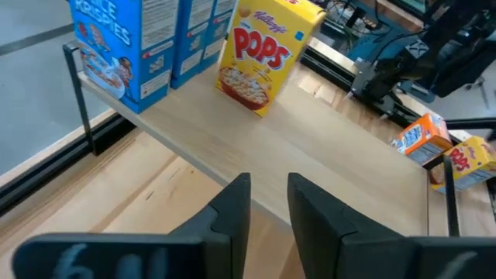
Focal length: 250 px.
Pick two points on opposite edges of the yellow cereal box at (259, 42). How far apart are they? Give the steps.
True size ≈ 7.1 cm
Endpoints: (232, 26), (293, 63)
Apparent size = √((293 - 232)² + (63 - 26)²) = 71 px
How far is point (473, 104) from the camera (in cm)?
274.0
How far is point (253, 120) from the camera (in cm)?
29.3
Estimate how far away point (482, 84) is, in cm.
316.0
